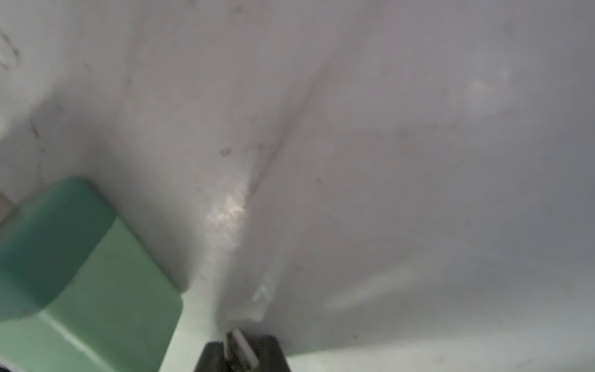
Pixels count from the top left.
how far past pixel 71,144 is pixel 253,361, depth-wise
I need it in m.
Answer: about 0.029m
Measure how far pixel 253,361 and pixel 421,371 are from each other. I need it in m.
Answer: about 0.046m
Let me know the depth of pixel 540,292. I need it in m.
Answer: about 0.074m
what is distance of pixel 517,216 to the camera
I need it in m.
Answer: about 0.065m
